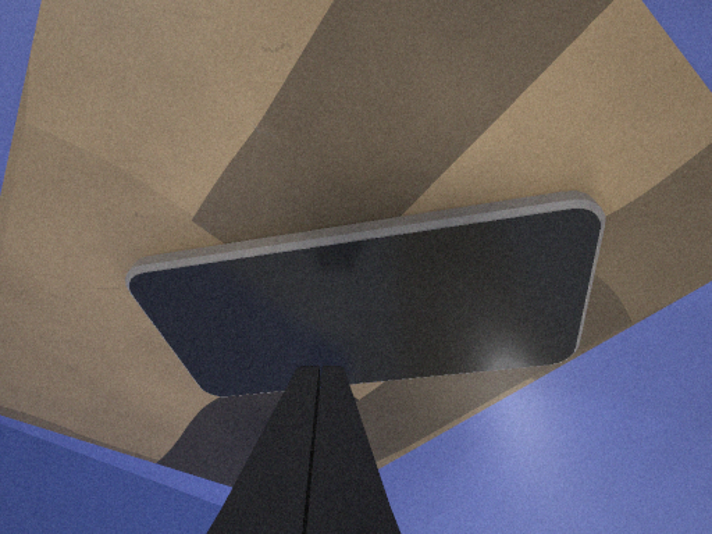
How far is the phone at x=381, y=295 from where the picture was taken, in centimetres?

13.4 cm

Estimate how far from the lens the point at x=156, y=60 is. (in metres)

0.099 m

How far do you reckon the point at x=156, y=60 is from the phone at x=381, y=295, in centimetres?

9.0 cm

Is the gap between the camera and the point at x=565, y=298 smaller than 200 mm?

yes

